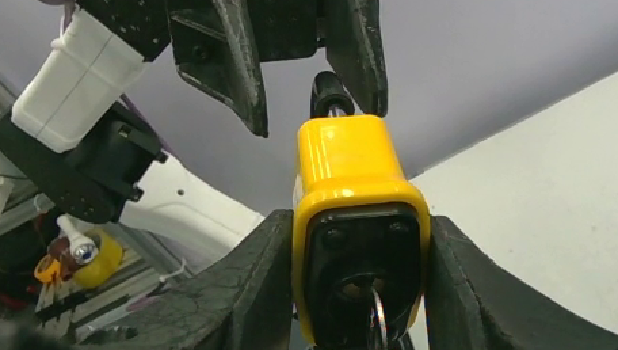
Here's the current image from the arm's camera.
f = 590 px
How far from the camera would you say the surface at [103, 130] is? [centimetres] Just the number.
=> 52.8
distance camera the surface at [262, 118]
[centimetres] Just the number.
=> 18.2
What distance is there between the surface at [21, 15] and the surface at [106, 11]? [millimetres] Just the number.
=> 369
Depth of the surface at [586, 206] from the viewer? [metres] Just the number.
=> 0.667
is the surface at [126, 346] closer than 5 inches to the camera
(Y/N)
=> Y
